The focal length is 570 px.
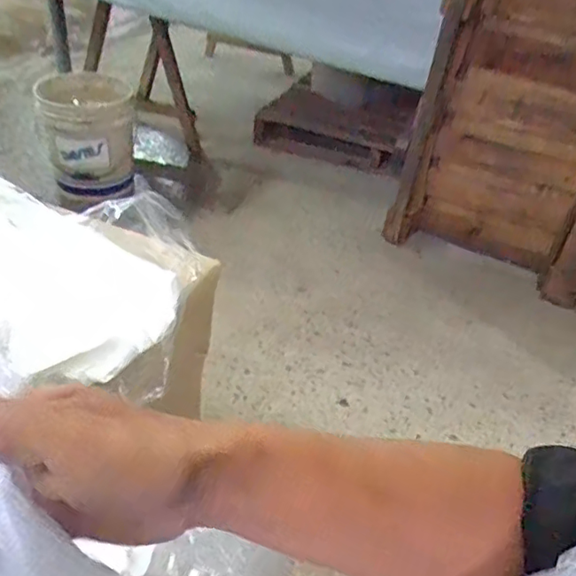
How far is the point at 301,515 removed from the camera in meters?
0.25

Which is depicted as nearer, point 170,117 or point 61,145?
point 61,145

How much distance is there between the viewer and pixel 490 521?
28.1 centimetres

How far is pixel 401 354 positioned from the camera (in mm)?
1422

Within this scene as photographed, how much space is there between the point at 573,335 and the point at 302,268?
2.541 ft

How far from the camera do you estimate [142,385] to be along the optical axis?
429 mm

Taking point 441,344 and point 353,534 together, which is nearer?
point 353,534

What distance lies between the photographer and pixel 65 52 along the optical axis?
237.8 centimetres

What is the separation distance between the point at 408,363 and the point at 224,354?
0.45 m

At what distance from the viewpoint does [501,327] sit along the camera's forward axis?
1.56 metres

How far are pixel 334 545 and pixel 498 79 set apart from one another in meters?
1.48

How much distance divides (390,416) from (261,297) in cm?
50.1

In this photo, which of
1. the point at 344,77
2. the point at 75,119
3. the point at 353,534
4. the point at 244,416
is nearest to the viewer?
the point at 353,534

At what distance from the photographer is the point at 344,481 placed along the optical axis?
25.9 cm

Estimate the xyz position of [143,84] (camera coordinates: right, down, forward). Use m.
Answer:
(-0.545, -0.765, 2.149)

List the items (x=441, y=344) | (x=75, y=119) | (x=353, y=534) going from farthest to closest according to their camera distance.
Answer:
(x=75, y=119)
(x=441, y=344)
(x=353, y=534)

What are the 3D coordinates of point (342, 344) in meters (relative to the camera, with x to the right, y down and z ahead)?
(0.136, 0.140, 1.426)

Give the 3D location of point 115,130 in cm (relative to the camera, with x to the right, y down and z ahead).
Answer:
(-51.5, -47.0, 170.8)

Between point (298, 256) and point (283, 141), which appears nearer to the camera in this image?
point (298, 256)

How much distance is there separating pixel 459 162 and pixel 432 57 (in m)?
0.36

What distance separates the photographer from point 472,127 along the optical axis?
5.206 ft

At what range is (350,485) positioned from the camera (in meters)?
0.26

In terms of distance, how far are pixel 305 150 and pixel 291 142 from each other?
6.7cm
